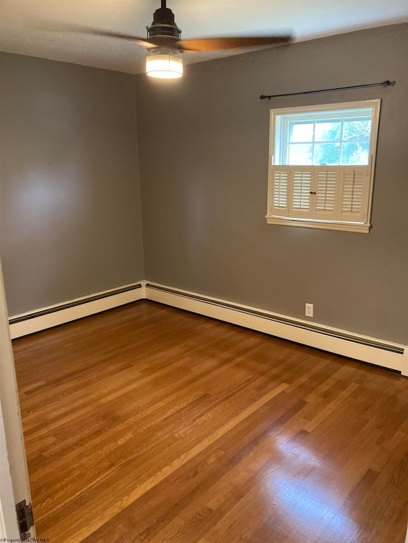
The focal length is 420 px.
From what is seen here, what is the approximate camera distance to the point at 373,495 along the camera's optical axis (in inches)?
80.0

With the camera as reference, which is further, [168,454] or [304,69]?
[304,69]

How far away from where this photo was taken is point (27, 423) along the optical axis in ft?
8.61

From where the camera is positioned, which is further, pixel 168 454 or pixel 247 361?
pixel 247 361

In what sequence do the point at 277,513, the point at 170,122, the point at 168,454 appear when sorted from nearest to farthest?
the point at 277,513 < the point at 168,454 < the point at 170,122

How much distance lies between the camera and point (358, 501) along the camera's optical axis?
2.00m

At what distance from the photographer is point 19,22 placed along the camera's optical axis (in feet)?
8.94

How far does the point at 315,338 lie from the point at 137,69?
311 cm

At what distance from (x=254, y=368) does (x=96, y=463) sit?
143 cm

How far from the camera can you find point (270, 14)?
2.56 metres

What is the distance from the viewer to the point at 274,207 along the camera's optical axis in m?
3.63

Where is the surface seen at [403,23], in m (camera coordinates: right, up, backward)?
(1.30, 1.62, -2.73)

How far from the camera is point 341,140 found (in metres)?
3.22

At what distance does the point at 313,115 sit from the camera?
3.31m

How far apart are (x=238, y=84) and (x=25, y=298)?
273 centimetres

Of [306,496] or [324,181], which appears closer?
[306,496]

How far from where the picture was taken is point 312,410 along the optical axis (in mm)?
2721

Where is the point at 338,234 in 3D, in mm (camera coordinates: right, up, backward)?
(1060, 291, -3293)

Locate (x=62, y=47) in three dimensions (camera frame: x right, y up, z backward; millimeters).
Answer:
(-1123, 1784, -3330)

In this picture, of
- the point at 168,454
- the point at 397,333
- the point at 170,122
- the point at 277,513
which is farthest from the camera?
the point at 170,122

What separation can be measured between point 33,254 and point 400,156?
318cm

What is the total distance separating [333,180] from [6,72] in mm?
2812

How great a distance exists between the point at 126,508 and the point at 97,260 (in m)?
2.88
